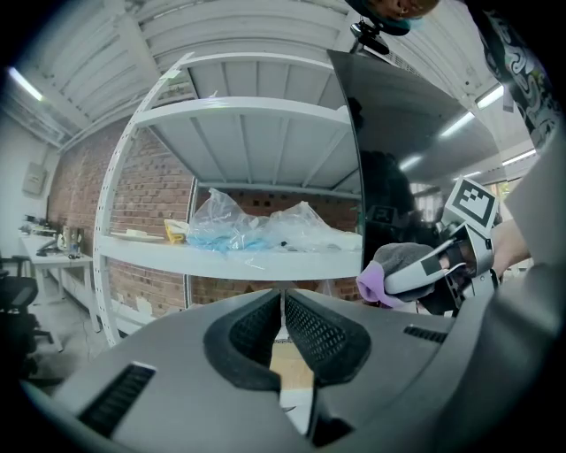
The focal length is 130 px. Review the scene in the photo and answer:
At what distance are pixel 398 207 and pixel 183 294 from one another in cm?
125.0

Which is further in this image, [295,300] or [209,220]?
[209,220]

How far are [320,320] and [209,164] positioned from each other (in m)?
0.81

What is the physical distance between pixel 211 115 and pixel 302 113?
28.9 centimetres

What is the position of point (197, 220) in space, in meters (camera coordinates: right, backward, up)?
(-0.169, -0.237, 0.006)

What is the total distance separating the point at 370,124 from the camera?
0.23 m

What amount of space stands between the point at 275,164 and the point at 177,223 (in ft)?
1.71

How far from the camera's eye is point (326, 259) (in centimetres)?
25.5

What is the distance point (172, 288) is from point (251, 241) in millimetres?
1032

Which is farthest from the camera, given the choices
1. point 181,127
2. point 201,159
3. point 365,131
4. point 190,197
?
point 190,197

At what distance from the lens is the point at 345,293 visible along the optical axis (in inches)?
38.43

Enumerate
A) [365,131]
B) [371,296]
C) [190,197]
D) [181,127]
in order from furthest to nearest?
1. [190,197]
2. [181,127]
3. [365,131]
4. [371,296]

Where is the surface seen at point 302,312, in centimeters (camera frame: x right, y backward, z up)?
(1.3, -8.2, -6.2)

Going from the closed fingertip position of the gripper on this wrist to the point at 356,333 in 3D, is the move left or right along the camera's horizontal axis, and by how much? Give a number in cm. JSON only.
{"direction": "right", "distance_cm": 2.6}

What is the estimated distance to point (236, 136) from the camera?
0.45 m

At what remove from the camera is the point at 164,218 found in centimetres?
84.1

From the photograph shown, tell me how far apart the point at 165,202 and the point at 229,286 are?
830mm

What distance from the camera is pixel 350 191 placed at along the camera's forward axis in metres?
1.01

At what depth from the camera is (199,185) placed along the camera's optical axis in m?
0.84

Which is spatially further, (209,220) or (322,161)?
(322,161)

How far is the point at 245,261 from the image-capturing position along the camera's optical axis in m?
0.24

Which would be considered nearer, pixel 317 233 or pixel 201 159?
pixel 317 233

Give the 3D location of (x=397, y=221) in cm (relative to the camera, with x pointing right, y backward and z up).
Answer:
(22.8, -21.8, 0.4)

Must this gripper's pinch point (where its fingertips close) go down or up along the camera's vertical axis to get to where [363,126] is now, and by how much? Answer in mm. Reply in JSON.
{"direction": "up", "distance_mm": 267}

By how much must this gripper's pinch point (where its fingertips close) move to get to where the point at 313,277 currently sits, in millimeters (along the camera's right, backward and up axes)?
(51, -135, -52)

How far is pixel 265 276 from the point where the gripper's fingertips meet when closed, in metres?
0.14

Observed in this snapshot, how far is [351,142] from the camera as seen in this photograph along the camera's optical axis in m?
0.45
